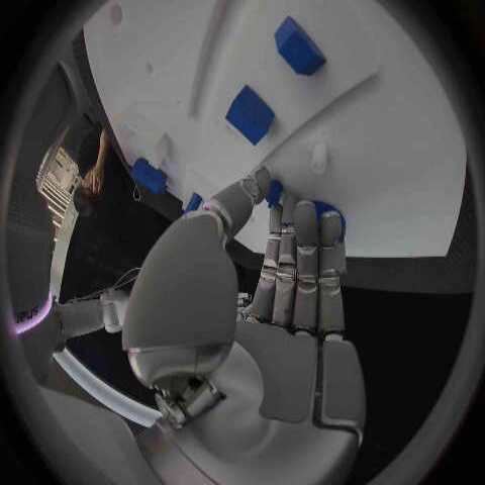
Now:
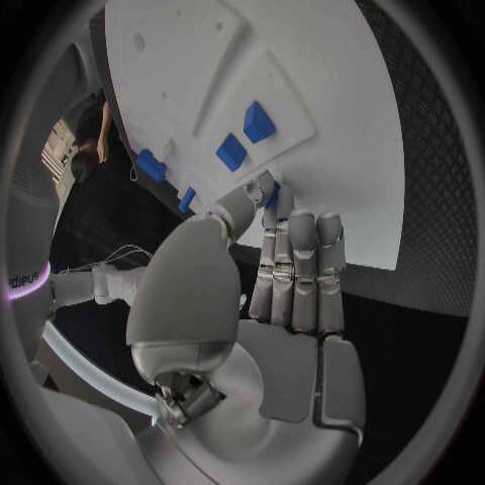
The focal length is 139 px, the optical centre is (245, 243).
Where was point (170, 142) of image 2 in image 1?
[164, 139]
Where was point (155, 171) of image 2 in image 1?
[154, 182]
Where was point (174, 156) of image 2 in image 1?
[172, 157]
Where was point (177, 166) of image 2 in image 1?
[177, 170]
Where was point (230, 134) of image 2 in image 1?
[246, 88]
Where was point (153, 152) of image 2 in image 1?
[148, 158]
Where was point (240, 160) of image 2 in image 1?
[265, 125]
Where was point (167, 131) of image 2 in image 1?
[159, 125]
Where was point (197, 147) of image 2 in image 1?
[198, 134]
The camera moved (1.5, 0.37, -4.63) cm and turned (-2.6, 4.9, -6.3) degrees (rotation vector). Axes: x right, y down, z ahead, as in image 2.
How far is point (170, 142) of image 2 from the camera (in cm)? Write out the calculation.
In image 1: (164, 139)
Lens distortion: too large to triangulate
Depth by eye ~ 15.9 cm
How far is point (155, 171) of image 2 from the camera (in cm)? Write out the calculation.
In image 1: (154, 182)
Lens distortion: too large to triangulate
Depth by eye ~ 22.1 cm
